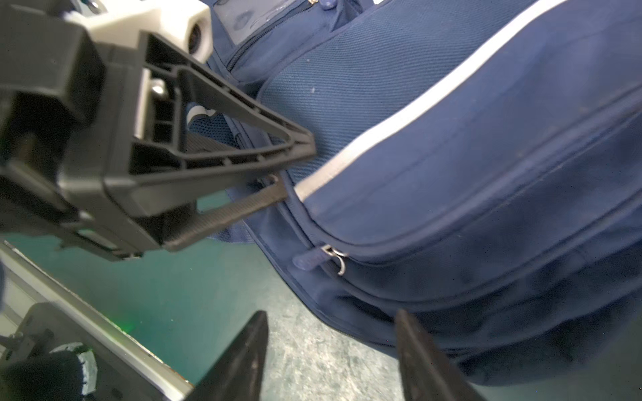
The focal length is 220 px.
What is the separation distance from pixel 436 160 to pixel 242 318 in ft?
0.730

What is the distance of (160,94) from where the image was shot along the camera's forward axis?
0.358 feet

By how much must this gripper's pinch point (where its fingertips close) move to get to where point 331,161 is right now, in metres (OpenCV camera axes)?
(0.005, -0.070, 0.033)

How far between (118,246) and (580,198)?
238 millimetres

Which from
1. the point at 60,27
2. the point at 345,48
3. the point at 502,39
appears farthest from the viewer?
the point at 345,48

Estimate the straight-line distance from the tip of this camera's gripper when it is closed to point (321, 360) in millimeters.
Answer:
141

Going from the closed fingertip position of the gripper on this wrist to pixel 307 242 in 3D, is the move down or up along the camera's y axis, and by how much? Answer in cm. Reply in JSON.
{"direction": "up", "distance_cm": 2.6}

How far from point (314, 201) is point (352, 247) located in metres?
0.032

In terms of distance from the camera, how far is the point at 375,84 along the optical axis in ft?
0.460

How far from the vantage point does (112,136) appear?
3.54 inches

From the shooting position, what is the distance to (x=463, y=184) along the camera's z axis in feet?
0.366

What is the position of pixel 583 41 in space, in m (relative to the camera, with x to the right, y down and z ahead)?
(0.120, -0.067, 0.102)

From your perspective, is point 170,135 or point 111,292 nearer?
point 170,135

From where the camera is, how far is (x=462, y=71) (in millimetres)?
122

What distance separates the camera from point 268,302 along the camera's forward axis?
0.746ft

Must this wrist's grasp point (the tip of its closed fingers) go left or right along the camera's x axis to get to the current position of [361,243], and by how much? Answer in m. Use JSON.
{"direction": "right", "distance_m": 0.022}

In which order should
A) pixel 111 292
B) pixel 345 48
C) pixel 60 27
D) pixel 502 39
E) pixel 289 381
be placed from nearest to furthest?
pixel 60 27 < pixel 502 39 < pixel 345 48 < pixel 289 381 < pixel 111 292

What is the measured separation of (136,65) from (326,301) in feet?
0.528

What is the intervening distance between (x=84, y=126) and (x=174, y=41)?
7.2 cm

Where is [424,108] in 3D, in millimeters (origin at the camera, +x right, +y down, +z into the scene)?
(56, -46, 121)

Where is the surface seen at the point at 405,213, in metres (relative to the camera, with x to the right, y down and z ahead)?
(0.044, 0.007, 0.117)

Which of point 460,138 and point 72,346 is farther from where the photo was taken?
point 72,346

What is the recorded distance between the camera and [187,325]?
238 mm

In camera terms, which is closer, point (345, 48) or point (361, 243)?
point (361, 243)

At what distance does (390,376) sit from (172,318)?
22.6 cm

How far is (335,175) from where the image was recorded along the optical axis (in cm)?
12.6

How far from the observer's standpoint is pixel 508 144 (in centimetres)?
10.8
